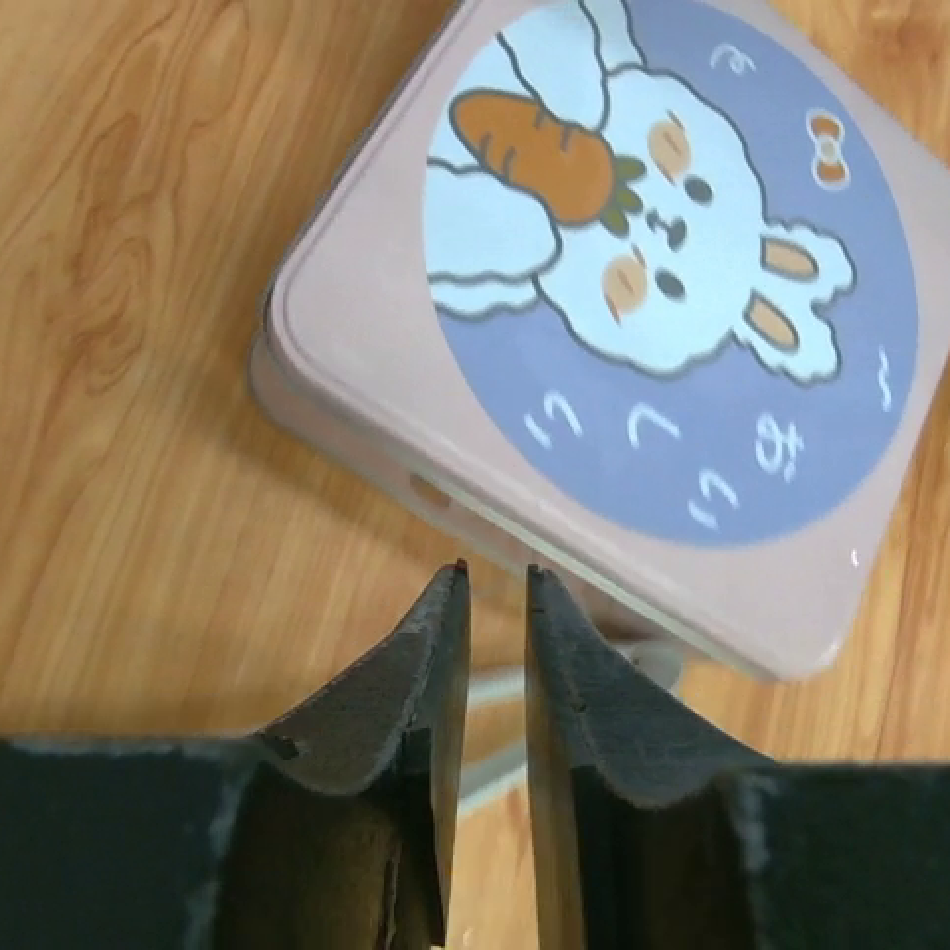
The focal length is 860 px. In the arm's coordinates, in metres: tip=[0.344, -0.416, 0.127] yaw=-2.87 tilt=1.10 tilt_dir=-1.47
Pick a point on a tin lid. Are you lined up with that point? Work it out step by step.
Tin lid: pixel (632, 268)
Where the gripper would land, going straight down: (376, 607)
Offset right in the picture ≈ 0.055 m
Offset up in the picture ≈ 0.090 m
Picture right, in the arm's axes = (cos(yaw), sin(yaw)) = (cos(-2.87), sin(-2.87)) = (-0.963, -0.268)
Picture up, in the arm's axes = (-sin(yaw), cos(yaw)) = (0.268, -0.963)
Move = offset right × picture right + offset up × picture up = 0.055 × (-0.963, -0.268) + 0.090 × (0.268, -0.963) = (-0.029, -0.101) m
Goal = tip + move = (0.344, -0.416) + (-0.029, -0.101) = (0.315, -0.517) m
Length of the move = √((-0.029)² + (-0.101)²) = 0.105 m
Lined up (within 0.02 m)? 0.105 ≥ 0.02, so no
